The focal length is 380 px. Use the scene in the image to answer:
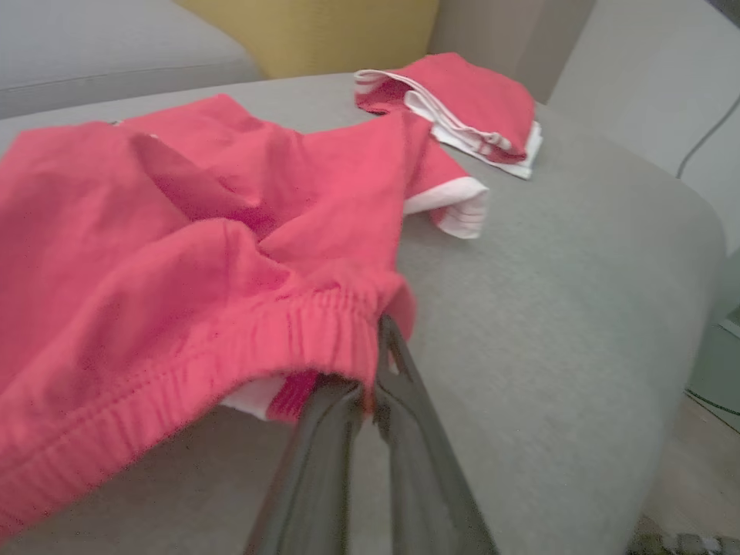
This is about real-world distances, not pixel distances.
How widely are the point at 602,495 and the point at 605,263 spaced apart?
18.3 cm

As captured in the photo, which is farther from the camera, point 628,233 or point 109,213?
point 628,233

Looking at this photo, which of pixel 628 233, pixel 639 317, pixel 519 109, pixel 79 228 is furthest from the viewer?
pixel 519 109

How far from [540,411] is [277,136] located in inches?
7.92

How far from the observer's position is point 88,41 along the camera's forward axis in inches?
17.85

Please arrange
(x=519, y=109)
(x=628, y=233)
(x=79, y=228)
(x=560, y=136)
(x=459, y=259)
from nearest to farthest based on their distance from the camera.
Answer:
(x=79, y=228) < (x=459, y=259) < (x=628, y=233) < (x=519, y=109) < (x=560, y=136)

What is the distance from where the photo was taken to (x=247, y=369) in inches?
3.15

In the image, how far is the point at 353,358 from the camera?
0.261 ft

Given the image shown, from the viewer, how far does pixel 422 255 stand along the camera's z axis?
0.238 metres

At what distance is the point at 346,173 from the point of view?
0.688 feet

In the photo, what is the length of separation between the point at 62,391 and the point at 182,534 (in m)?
0.072

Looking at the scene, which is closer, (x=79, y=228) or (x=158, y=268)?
(x=158, y=268)

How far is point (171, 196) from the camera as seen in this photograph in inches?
5.85

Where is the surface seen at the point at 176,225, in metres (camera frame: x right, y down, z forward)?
(-0.069, -0.019, 0.134)

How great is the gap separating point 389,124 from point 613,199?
281 mm

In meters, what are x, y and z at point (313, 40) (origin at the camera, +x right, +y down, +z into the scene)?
(-0.087, -0.366, 0.589)

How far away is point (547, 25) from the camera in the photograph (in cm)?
68.2

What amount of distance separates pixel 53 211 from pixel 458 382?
0.177m

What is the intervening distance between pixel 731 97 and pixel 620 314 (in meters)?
0.770

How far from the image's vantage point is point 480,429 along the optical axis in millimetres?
176

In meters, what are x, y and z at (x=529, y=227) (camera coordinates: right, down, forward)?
(0.124, -0.039, 0.296)

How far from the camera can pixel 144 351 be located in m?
0.093
